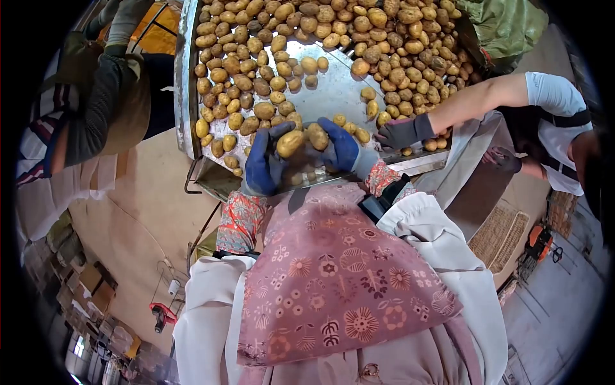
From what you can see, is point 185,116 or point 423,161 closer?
point 185,116

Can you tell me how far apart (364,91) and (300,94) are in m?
0.167

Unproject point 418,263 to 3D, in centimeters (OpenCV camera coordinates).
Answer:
(12.6, 7.3, 21.2)

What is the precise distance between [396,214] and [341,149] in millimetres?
167

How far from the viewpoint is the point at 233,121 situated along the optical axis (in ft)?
1.420

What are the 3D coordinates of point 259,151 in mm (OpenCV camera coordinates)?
(-98, -90, 320)

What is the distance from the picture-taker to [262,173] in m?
0.345

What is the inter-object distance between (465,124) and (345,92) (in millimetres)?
401

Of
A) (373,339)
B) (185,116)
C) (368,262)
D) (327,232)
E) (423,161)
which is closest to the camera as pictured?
(373,339)

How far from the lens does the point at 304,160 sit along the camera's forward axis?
0.523m

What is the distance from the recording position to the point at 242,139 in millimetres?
495

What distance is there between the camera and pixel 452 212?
26.17 inches

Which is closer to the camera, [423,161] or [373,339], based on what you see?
[373,339]

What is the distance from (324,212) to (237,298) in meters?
0.187

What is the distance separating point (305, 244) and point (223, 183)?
2.016 ft

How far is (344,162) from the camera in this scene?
40.2 cm

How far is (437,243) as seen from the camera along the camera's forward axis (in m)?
0.260

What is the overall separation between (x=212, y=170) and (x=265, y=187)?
481mm

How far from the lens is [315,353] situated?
128mm

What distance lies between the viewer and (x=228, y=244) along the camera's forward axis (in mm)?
335

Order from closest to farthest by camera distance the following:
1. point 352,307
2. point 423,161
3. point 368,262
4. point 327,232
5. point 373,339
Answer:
1. point 373,339
2. point 352,307
3. point 368,262
4. point 327,232
5. point 423,161

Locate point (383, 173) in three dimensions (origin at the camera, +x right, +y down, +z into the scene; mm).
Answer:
(134, -61, 372)
